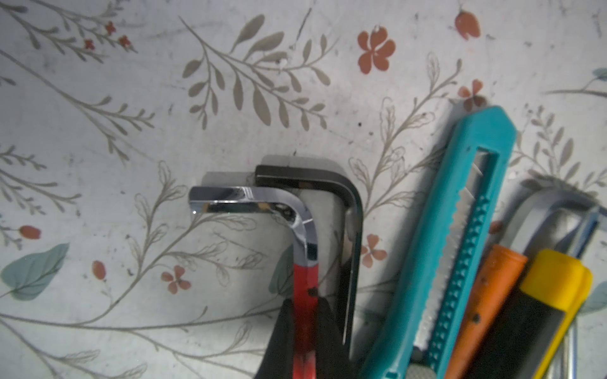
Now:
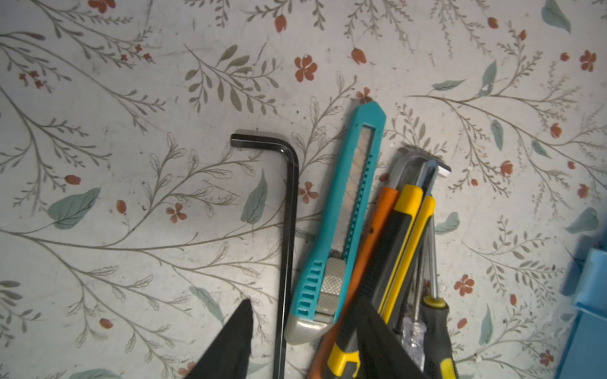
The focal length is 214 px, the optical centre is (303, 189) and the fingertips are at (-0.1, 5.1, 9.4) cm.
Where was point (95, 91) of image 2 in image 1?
[51, 100]
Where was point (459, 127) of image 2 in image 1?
out of view
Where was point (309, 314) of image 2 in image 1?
out of view
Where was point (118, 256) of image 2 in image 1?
[99, 337]
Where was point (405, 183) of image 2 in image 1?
[540, 243]
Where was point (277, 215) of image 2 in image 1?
[323, 285]
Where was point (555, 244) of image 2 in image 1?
out of view
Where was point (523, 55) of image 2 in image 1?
out of view
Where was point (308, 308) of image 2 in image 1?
out of view
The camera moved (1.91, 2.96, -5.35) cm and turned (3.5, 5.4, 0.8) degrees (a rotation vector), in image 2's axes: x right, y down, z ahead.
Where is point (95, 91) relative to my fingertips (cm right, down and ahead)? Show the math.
Match in image 1: (51, 100)
Lens distortion: small
With the camera's turn undone = (51, 100) rotated by (-3.5, -5.4, -0.8) degrees = (3, 109)
Parallax in x = 3 - 95 = -92 px
Pixels from centre = 3 - 303 = -300 px
Depth = (focal length * move right - pixels from centre * move ahead) / parallax = (214 * 1.91 - (-300) * (-5.35)) / (-92) = (408.74 - 1605) / (-92) = -1196.26 / (-92) = 13.0 cm
Right of the camera: about -12.7 cm
Down from the camera: about -5.6 cm
Offset = (right, down, depth) - fingertips = (-12.7, -5.6, 13.0) - (-0.1, 5.1, 9.4) = (-12.6, -10.7, 3.6) cm
Between the fingers? no
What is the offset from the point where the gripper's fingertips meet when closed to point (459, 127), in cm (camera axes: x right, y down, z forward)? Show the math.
Match in image 1: out of view, so can't triangulate
Depth by eye: about 16.3 cm
Right of the camera: about 11.9 cm
Down from the camera: about -4.5 cm
Offset = (right, down, depth) - fingertips = (11.9, -4.5, 16.3) - (-0.1, 5.1, 9.4) = (12.0, -9.6, 6.9) cm
Between the fingers? no
